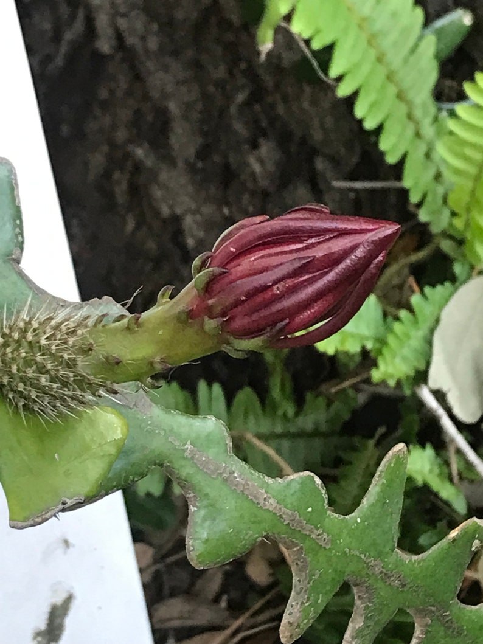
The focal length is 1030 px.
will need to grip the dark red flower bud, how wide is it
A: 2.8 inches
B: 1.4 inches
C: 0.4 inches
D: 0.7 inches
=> B
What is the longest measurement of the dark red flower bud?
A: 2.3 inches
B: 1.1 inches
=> A
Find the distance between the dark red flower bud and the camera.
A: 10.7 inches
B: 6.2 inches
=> A
